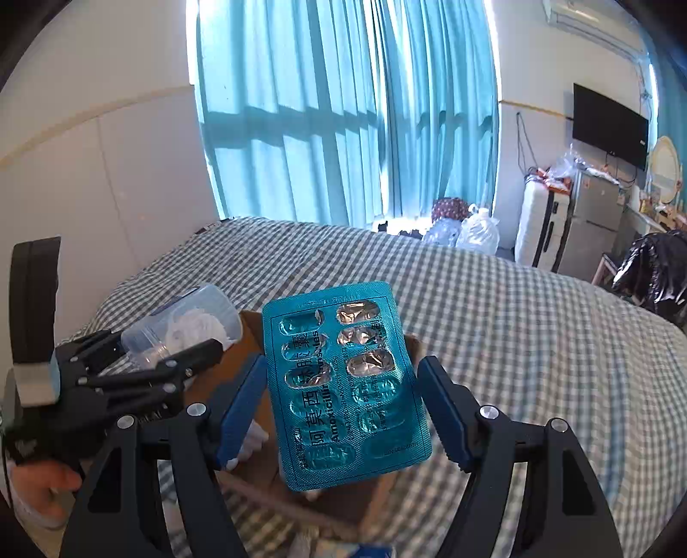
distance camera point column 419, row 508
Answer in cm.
I'd say 19.5 cm.
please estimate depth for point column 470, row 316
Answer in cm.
The camera is 37.8 cm from point column 470, row 316.
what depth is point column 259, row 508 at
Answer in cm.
Point column 259, row 508 sits about 20.9 cm away.
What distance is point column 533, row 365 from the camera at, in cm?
It's 28.2 cm away.
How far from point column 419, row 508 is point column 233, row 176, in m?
1.088 m
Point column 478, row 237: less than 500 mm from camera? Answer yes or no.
No.
